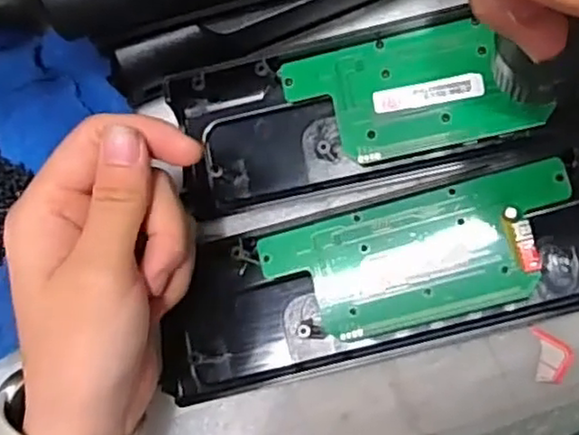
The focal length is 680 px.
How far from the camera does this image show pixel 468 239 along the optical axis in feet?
0.945

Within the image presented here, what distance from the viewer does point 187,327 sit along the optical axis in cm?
32.2

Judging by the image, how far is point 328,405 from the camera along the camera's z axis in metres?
0.306

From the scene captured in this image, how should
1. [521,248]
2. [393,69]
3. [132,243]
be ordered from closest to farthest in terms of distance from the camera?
[132,243], [521,248], [393,69]

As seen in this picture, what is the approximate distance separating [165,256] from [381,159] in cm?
10.7

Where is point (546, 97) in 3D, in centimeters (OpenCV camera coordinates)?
(11.2, -5.2, 28.8)

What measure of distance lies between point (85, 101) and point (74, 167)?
4.01 inches

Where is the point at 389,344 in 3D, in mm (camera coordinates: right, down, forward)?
(44, 56, 297)

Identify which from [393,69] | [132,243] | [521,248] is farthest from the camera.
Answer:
[393,69]

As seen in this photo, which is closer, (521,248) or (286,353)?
(521,248)

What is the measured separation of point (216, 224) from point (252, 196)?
0.071 ft

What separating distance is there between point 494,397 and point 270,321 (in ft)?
0.346

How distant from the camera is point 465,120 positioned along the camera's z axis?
298mm

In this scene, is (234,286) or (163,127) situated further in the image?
(234,286)

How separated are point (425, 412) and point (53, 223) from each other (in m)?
0.175

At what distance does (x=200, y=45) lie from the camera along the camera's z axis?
31.3 centimetres

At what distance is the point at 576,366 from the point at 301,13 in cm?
19.9

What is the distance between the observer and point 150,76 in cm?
32.1

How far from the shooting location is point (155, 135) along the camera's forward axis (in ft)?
0.847

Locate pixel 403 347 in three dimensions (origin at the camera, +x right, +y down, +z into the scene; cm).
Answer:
(5.1, 5.8, 29.9)

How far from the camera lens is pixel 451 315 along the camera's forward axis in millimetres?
289

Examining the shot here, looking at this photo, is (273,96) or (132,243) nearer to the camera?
(132,243)

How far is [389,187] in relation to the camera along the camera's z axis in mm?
308
